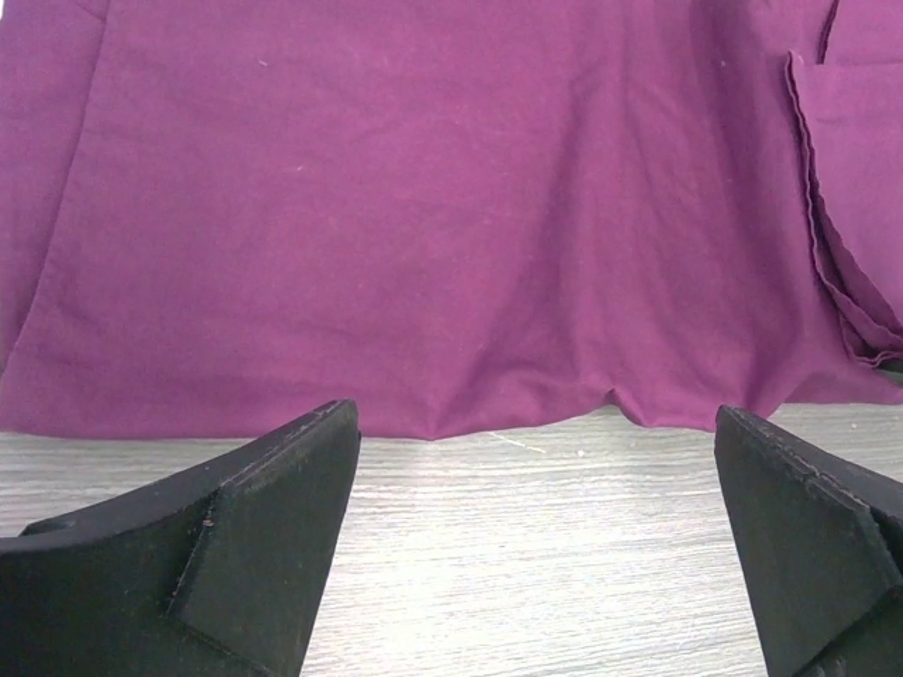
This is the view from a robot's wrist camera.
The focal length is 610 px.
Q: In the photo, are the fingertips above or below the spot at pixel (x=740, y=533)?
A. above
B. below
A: A.
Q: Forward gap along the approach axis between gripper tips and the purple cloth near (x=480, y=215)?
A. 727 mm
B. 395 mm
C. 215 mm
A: C.
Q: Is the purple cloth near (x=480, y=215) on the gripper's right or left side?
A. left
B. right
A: A.
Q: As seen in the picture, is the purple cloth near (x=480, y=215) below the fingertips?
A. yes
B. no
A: B.
